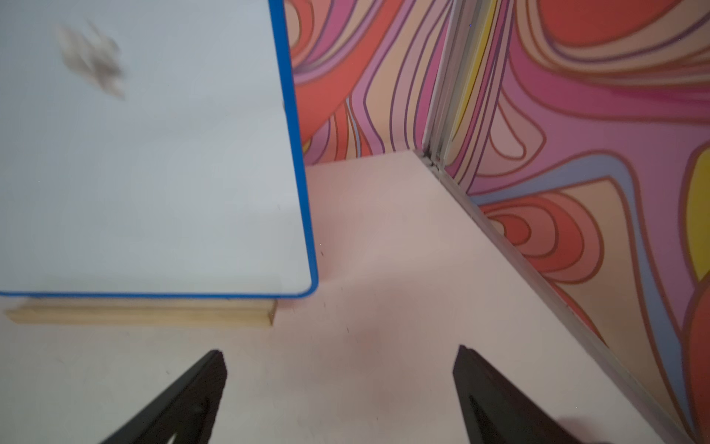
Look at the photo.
Input: To center the blue-edged whiteboard at (x=154, y=154) on the gripper's axis, what sideways and vertical motion is required? Use mm.
Output: left: 113, up: 56
Input: How far ahead along the tool axis is the blue-edged whiteboard at (x=154, y=154) from the TCP? Use mm.
Output: 81
